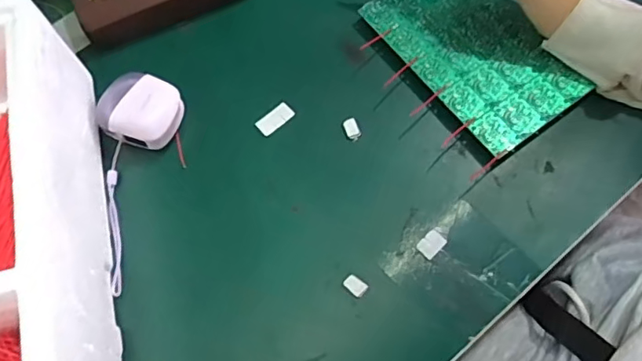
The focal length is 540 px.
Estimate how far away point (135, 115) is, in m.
0.406
